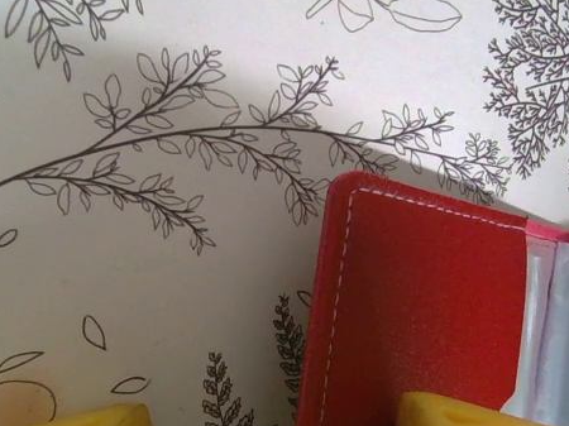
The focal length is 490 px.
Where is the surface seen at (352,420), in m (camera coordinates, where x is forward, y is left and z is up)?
(0.092, -0.013, -0.039)

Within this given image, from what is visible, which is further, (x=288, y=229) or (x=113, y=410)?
(x=288, y=229)

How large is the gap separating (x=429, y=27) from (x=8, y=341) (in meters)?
0.109

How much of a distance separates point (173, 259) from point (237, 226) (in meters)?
0.014

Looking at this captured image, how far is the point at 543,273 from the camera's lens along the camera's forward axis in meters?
0.122

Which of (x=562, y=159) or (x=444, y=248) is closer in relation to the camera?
(x=444, y=248)

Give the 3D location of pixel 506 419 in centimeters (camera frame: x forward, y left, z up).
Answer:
(7.9, -3.6, -3.3)

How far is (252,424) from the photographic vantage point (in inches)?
3.91

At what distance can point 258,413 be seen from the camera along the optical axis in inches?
3.93

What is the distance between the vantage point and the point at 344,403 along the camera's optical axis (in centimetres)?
9.1

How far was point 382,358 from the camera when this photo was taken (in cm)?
9.5

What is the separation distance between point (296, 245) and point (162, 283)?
29mm

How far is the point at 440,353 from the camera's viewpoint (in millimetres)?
103

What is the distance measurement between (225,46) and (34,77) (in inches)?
1.38

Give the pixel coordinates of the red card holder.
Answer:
(422, 298)

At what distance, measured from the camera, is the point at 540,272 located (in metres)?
0.121

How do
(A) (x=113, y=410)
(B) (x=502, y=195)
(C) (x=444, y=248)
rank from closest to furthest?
(A) (x=113, y=410) < (C) (x=444, y=248) < (B) (x=502, y=195)

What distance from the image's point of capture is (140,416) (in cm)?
8.7
